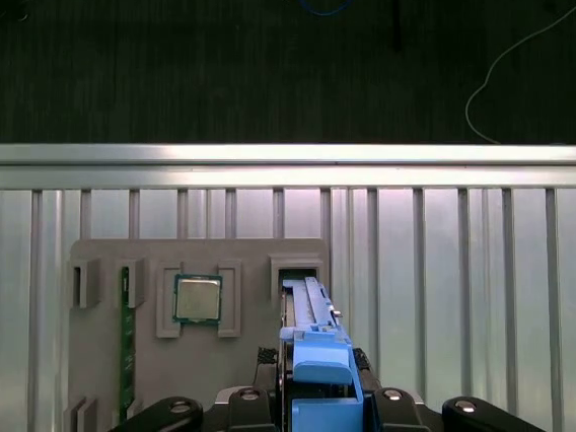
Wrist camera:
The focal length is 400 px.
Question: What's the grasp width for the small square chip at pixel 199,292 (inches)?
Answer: Looks like 1.4 in.

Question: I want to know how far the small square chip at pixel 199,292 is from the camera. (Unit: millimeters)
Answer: It's about 310 mm away.

